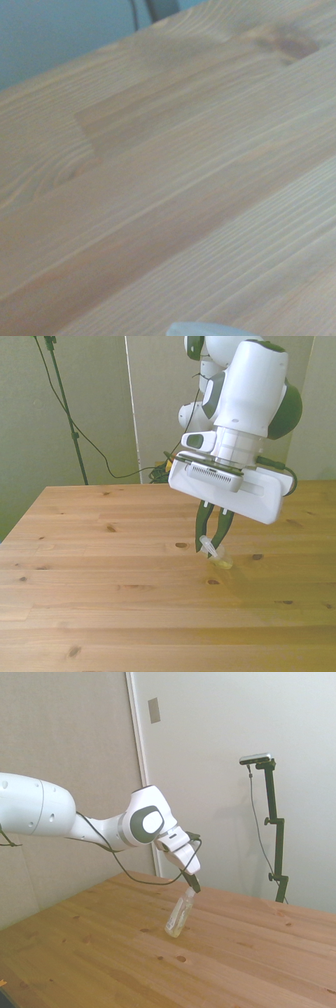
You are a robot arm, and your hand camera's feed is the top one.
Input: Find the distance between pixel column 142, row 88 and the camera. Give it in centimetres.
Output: The depth is 31.5 cm.
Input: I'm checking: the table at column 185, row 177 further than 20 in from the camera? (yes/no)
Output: no
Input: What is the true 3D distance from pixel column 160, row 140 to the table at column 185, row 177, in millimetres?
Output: They're about 32 mm apart.
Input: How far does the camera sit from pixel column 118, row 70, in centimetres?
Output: Around 31.6 cm.
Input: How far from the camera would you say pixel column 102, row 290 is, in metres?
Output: About 0.261 m.
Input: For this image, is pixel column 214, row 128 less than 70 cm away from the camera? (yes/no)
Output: yes
